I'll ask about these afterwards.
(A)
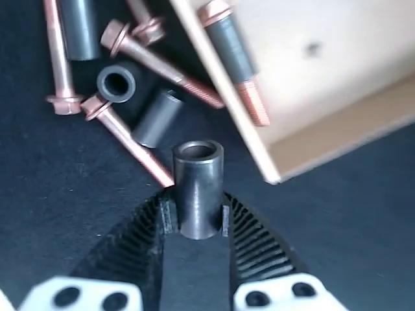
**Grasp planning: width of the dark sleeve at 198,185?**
roughly 0.019 m

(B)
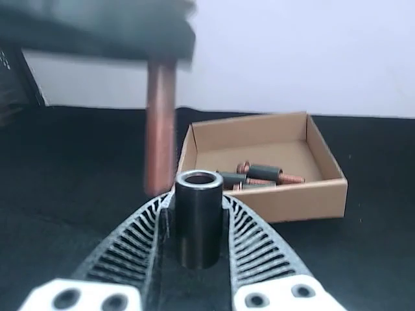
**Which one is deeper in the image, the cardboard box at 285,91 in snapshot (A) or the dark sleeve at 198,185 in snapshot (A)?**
the cardboard box

